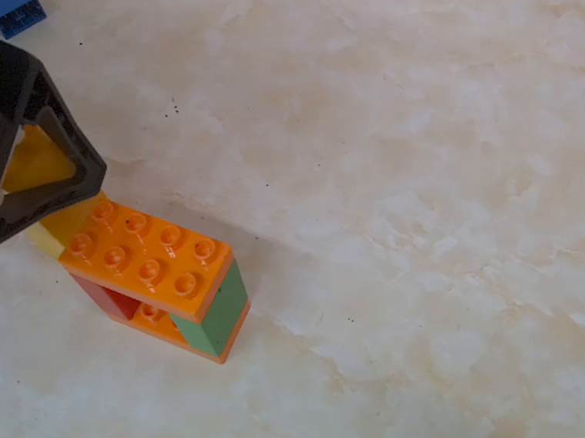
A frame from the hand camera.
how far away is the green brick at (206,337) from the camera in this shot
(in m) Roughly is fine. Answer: 0.22 m
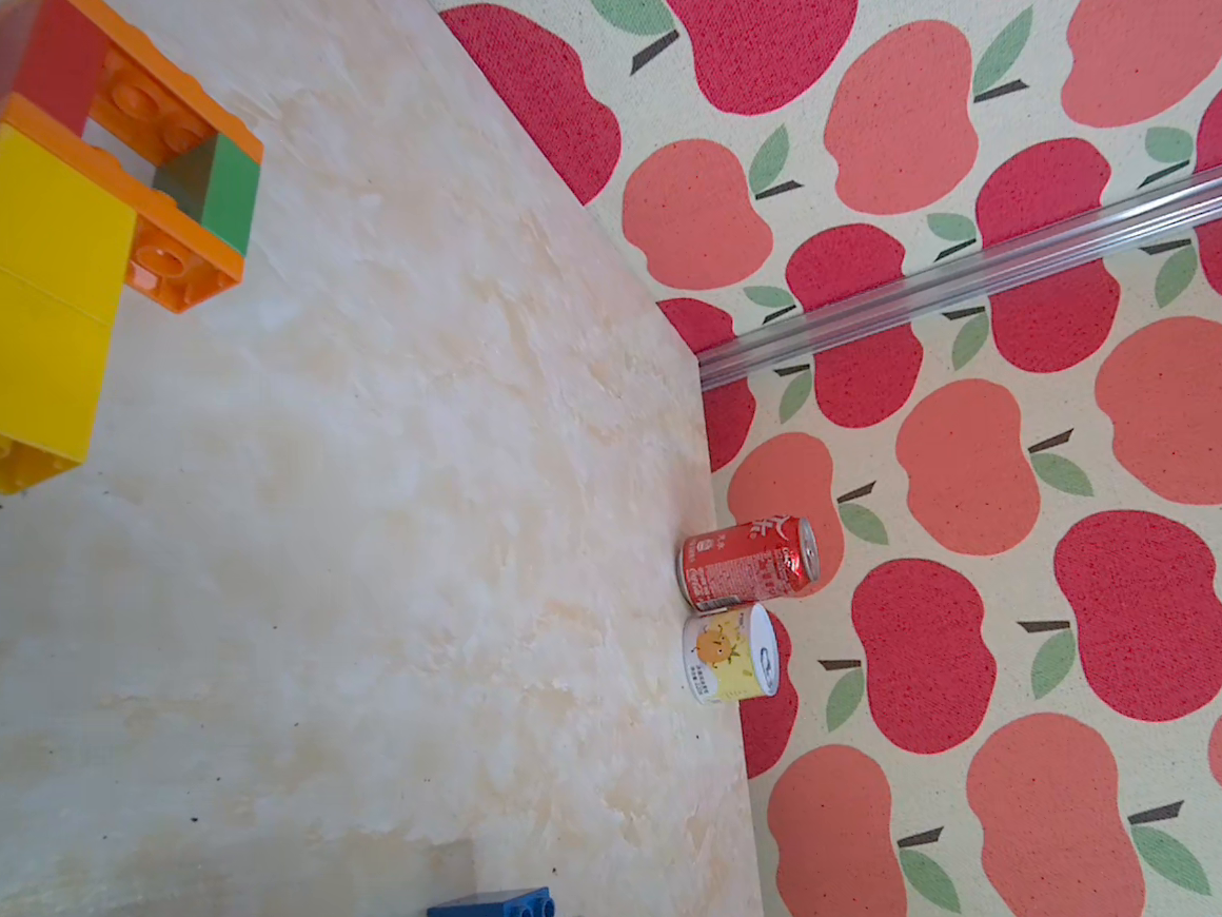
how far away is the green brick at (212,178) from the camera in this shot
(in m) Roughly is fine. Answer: 0.23 m
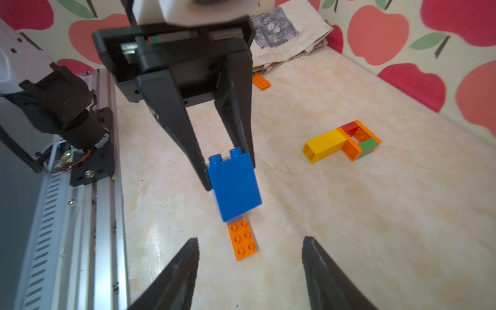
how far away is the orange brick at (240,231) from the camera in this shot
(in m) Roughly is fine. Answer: 0.27 m
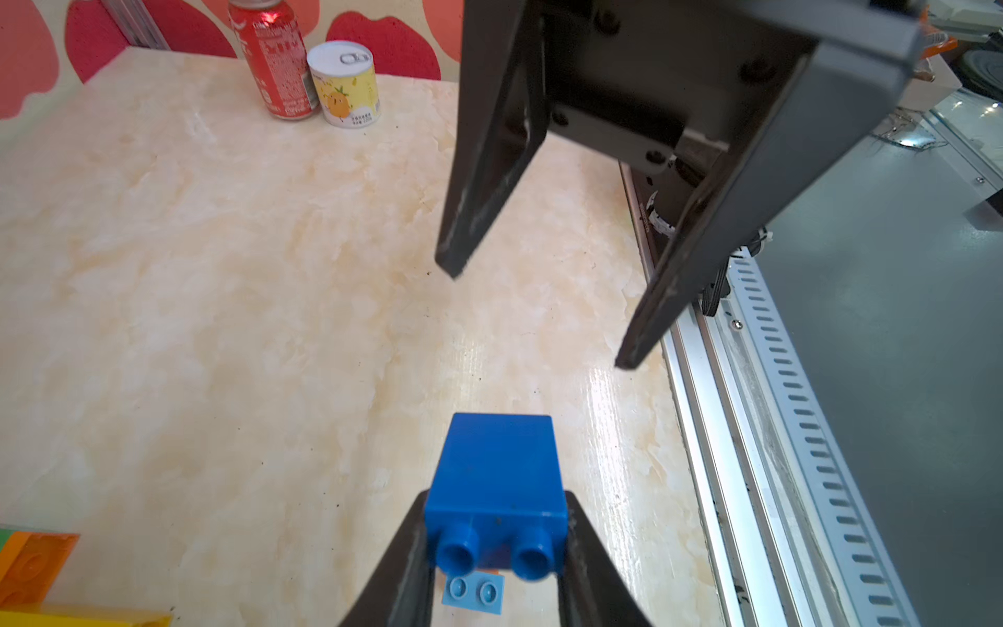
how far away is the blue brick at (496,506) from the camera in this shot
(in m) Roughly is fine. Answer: 0.08 m
